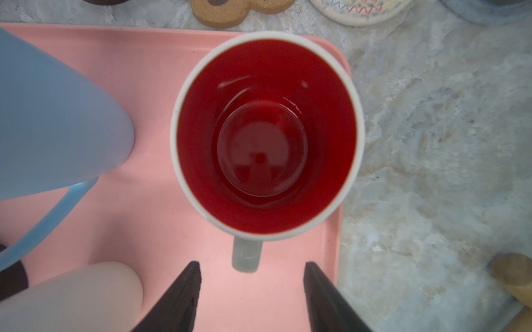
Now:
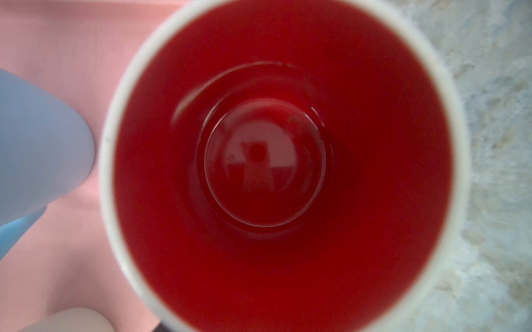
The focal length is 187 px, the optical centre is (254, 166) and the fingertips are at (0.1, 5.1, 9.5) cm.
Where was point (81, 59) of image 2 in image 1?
[128, 71]
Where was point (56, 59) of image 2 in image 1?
[110, 70]
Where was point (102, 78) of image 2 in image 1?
[142, 85]
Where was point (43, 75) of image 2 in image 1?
[100, 82]
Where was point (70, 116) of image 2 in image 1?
[121, 111]
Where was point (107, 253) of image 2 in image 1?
[139, 218]
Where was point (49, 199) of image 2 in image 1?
[104, 170]
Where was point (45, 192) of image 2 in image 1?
[103, 162]
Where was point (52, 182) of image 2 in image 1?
[107, 155]
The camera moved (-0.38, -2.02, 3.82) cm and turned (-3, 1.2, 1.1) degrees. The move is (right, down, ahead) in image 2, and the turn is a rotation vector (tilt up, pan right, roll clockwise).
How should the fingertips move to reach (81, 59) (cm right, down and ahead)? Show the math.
In image 1: (128, 71)
Lens distortion: small
Corrected for the turn = (128, 71) rotated by (3, -1.2, -1.1) degrees = (116, 59)
Parallax in x = 116 - 81 = 35 px
Pixels from centre = 116 - 254 = -138 px
Depth = (focal length * move right - pixels from centre * move ahead) / parallax = (187 * (-0.38) - (-138) * 3.82) / 35 = (-71.06 - (-527.16)) / 35 = 456.1 / 35 = 13.0 cm
Right of the camera: about -12.0 cm
Down from the camera: about -7.0 cm
Offset = (right, down, depth) - fingertips = (-12.0, -7.0, 13.0) - (0.1, 5.1, 9.5) = (-12.1, -12.1, 3.5) cm
Between the fingers? no
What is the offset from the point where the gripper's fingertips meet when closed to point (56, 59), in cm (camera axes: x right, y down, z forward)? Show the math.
In image 1: (110, 70)
Lens distortion: small
Corrected for the turn = (110, 70) rotated by (3, -1.2, -1.1) degrees = (97, 58)
Parallax in x = 97 - 56 = 41 px
Pixels from centre = 97 - 254 = -157 px
Depth = (focal length * move right - pixels from centre * move ahead) / parallax = (187 * (-0.38) - (-157) * 3.82) / 41 = (-71.06 - (-599.74)) / 41 = 528.68 / 41 = 12.9 cm
Right of the camera: about -13.7 cm
Down from the camera: about -6.9 cm
Offset = (right, down, depth) - fingertips = (-13.7, -6.9, 12.9) - (0.1, 5.1, 9.5) = (-13.8, -12.0, 3.4) cm
Between the fingers? no
